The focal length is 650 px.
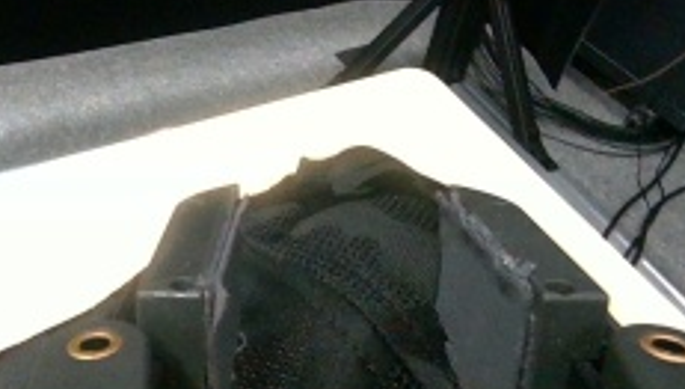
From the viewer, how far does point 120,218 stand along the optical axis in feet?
1.431

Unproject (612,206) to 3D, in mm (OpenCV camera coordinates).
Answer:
(581, 27, 1464)

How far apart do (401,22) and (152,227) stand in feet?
3.700

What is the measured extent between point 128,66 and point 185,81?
12.8 cm

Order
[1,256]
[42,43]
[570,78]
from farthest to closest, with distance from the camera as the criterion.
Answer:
1. [570,78]
2. [42,43]
3. [1,256]

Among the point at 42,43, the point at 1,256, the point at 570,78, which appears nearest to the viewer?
the point at 1,256

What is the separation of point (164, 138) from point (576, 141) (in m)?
1.302

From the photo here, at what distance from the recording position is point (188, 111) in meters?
1.330

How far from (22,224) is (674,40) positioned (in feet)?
4.715

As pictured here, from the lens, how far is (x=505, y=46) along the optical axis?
1.461 meters

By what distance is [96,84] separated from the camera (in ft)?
4.330

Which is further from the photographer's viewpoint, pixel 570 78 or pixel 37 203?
pixel 570 78

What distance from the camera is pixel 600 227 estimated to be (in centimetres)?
141.1

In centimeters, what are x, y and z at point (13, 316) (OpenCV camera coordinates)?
(-20.0, 7.4, 37.1)

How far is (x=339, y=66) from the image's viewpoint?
153.0 centimetres

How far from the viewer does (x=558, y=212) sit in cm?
51.6

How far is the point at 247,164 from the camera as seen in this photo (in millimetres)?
493

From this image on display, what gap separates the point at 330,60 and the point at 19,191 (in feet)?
3.839

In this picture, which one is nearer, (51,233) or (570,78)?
(51,233)

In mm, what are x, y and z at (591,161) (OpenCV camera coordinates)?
(567, -74, 1550)

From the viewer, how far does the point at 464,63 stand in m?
1.617

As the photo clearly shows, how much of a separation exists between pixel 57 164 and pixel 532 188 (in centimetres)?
36.7
